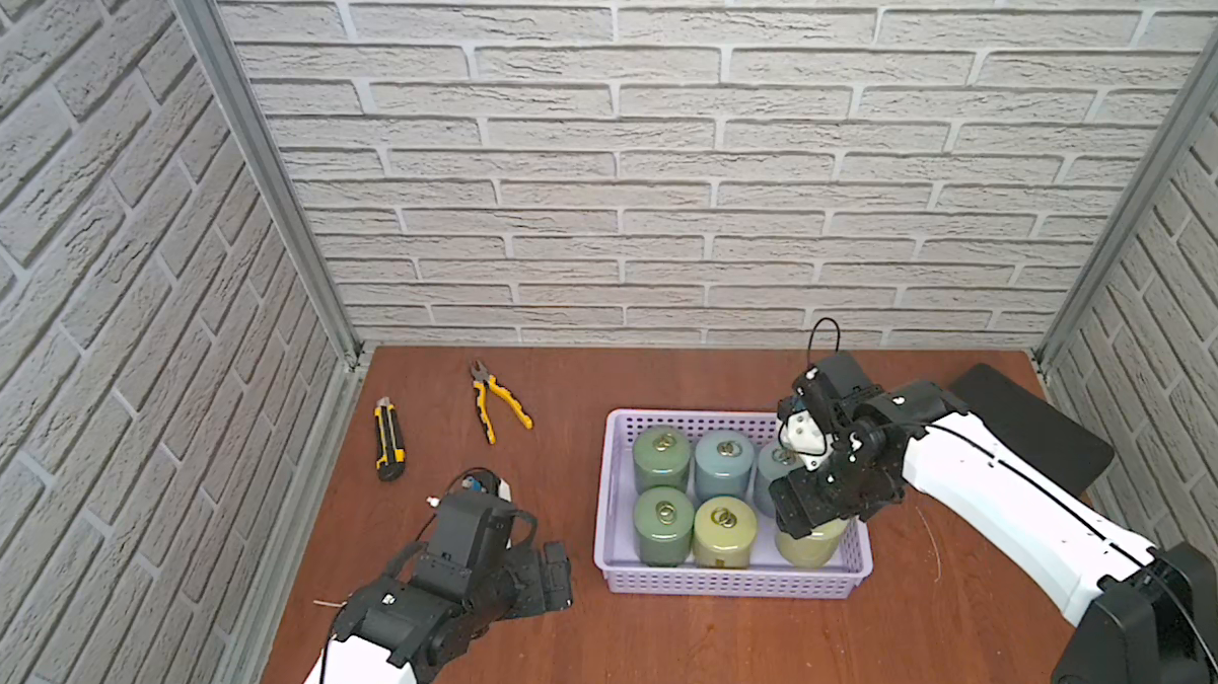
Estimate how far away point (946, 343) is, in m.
1.261
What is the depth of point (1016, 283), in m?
1.165
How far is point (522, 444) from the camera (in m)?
1.109
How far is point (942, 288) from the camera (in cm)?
117.3
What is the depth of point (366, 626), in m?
0.534
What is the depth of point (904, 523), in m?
1.025
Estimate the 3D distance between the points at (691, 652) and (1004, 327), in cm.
76.9
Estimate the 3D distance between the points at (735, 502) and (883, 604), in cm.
23.3
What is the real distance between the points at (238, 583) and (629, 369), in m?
0.635
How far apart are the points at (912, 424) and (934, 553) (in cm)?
46.4
